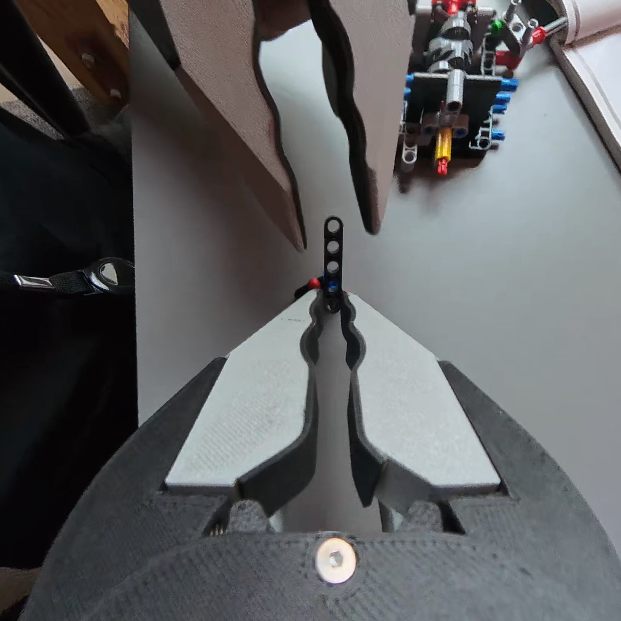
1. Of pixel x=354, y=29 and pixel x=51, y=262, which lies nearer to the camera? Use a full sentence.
Pixel x=354, y=29 and pixel x=51, y=262 differ in depth, and the closer of them is pixel x=354, y=29.
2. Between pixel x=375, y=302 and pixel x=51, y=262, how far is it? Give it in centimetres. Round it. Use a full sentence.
The distance from pixel x=51, y=262 to pixel x=375, y=302 is 18 cm.
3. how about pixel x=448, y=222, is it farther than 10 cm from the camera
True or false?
True
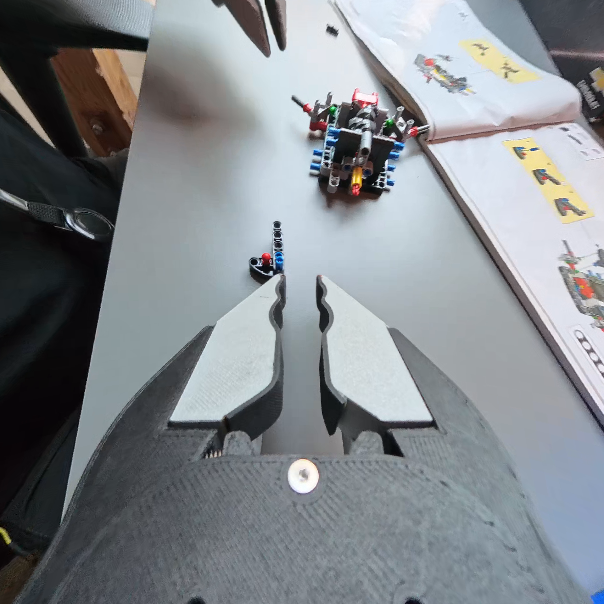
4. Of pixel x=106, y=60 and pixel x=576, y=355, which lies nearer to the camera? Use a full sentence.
Pixel x=106, y=60 and pixel x=576, y=355 differ in depth, and the closer of them is pixel x=576, y=355.
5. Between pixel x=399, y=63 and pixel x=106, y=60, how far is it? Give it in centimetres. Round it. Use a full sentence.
The distance from pixel x=106, y=60 to pixel x=399, y=63 is 102 cm.
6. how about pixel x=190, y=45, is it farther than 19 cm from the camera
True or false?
True
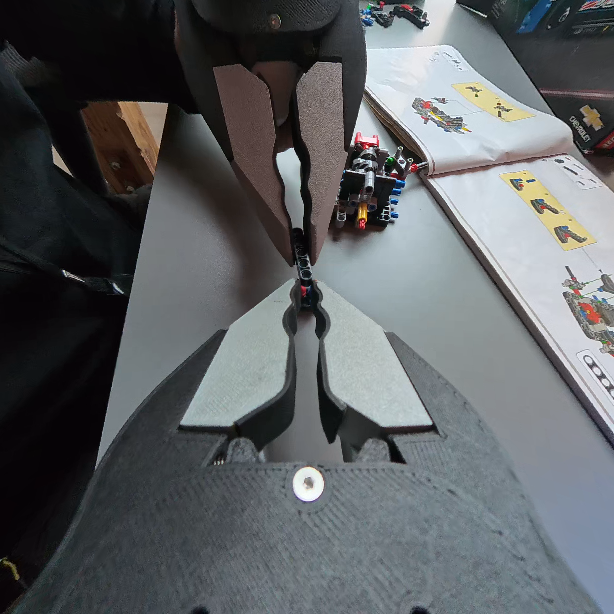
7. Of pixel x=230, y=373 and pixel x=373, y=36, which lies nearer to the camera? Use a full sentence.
Pixel x=230, y=373 and pixel x=373, y=36 differ in depth, and the closer of them is pixel x=230, y=373.
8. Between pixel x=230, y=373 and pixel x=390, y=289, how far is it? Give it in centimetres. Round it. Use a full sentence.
The distance from pixel x=390, y=289 to pixel x=230, y=373 is 16 cm.
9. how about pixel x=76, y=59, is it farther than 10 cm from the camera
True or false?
True
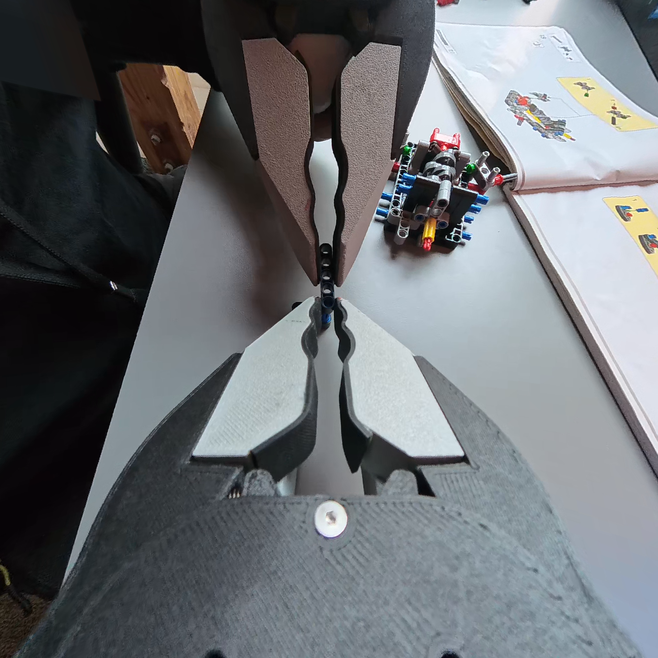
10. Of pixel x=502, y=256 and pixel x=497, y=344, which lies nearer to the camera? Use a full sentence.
Pixel x=502, y=256 and pixel x=497, y=344 differ in depth, and the closer of them is pixel x=497, y=344.
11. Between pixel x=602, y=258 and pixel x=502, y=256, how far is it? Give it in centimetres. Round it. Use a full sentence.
The distance from pixel x=502, y=256 to pixel x=602, y=258 is 8 cm.
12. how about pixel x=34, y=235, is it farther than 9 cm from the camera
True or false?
True
